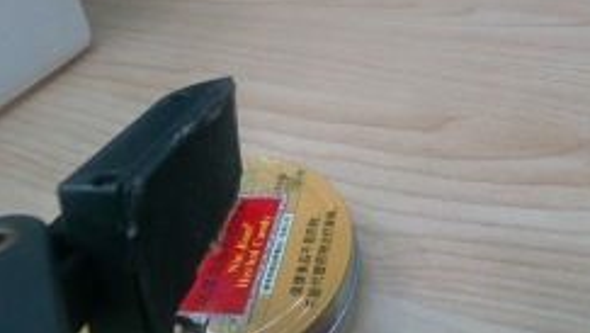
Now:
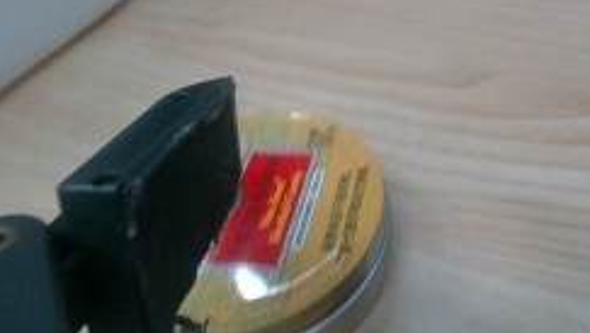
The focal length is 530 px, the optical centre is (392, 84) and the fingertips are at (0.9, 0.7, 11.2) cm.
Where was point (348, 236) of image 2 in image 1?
[316, 280]
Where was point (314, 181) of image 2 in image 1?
[282, 225]
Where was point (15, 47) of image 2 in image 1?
out of view
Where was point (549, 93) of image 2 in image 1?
[512, 135]
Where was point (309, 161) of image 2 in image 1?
[277, 206]
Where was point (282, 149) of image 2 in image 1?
[251, 193]
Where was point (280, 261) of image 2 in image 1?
[248, 306]
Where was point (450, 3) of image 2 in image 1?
[415, 50]
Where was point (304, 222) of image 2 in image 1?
[273, 266]
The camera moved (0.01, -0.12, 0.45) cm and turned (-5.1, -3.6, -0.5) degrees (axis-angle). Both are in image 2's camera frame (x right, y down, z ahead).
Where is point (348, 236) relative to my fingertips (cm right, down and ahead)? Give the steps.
Match in image 1: (316, 280)
Lens distortion: small
Without the rotation = (316, 280) rotated by (5.1, 3.6, 0.5) degrees = (350, 226)
Disparity in y = 226 - 236 = -10 px
Pixels from centre = 226 - 84 = 142 px
Depth = (focal length * move down - pixels from centre * move ahead) / disparity = (530 * (-0.12) - 142 * 0.45) / (-10) = (-63.6 - 63.9) / (-10) = -127.5 / (-10) = 12.8 cm
Right of the camera = (x - centre x) * depth / focal length = (348 - 392) * 12.8 / 530 = -1.1 cm
Down from the camera = (y - centre y) * depth / focal length = (236 - 84) * 12.8 / 530 = 3.7 cm
From the fingertips = (right, down, depth) - fingertips = (-1.1, 3.7, 12.8) - (0.9, 0.7, 11.2) = (-2.0, 3.0, 1.6) cm
Would the fingertips close on that exact spot? no
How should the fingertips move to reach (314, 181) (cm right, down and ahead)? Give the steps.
Match in image 1: (282, 225)
Lens distortion: small
Without the rotation = (282, 225) rotated by (5.1, 3.6, 0.5) degrees = (317, 173)
Disparity in y = 173 - 181 = -8 px, too small to triangulate
Depth ~ 14.1 cm
Right of the camera = (x - centre x) * depth / focal length = (314 - 392) * 14.1 / 530 = -2.1 cm
Down from the camera = (y - centre y) * depth / focal length = (181 - 84) * 14.1 / 530 = 2.6 cm
From the fingertips = (right, down, depth) - fingertips = (-2.1, 2.6, 14.1) - (0.9, 0.7, 11.2) = (-3.0, 1.9, 2.9) cm
Would the fingertips close on that exact spot? no
